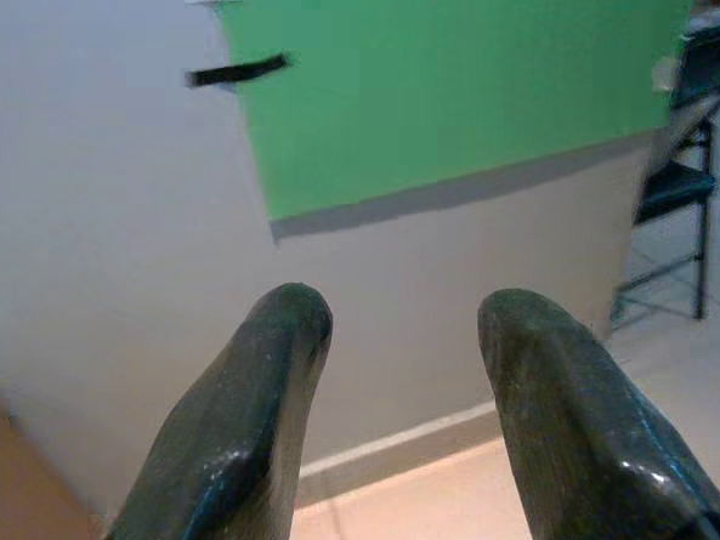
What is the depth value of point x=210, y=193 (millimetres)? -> 528
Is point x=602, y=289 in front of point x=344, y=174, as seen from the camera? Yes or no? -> no
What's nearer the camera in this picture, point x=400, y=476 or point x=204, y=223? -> point x=204, y=223
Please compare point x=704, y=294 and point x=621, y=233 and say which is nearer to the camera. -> point x=621, y=233
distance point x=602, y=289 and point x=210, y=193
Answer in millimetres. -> 684
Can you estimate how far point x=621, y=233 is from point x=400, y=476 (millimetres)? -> 572
